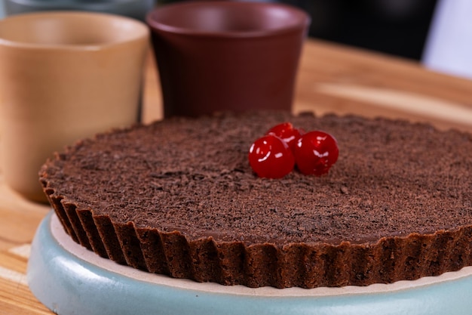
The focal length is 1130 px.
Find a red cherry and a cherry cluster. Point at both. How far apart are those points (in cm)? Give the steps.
Red cherry: pixel (316, 152), depth ≈ 51.0 cm
Cherry cluster: pixel (292, 152), depth ≈ 52.4 cm
Gap across the image ≈ 1.0 cm
Depth gap = 52.4 - 51.0 = 1.4 cm
Straight-line distance = sqrt(gap across the image^2 + depth gap^2) = sqrt(1.0^2 + 1.4^2) = 1.7 cm
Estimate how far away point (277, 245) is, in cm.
45.7
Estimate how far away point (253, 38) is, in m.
0.614
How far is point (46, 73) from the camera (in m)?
0.564
